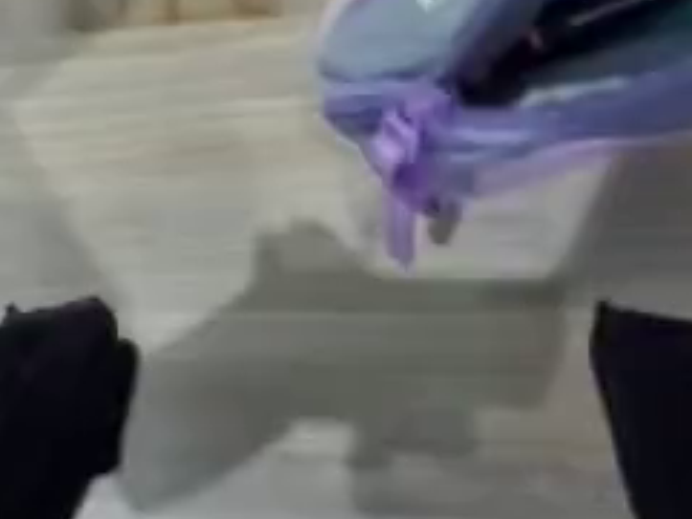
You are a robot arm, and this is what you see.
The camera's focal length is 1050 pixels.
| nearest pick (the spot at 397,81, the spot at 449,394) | the spot at 397,81 |
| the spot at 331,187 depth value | 32.4 centimetres |
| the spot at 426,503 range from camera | 32.8 centimetres |
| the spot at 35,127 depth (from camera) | 34.9 centimetres |
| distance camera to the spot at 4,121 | 35.2 centimetres |
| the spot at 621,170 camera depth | 30.1 centimetres |
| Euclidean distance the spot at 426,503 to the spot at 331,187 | 10.3 centimetres |
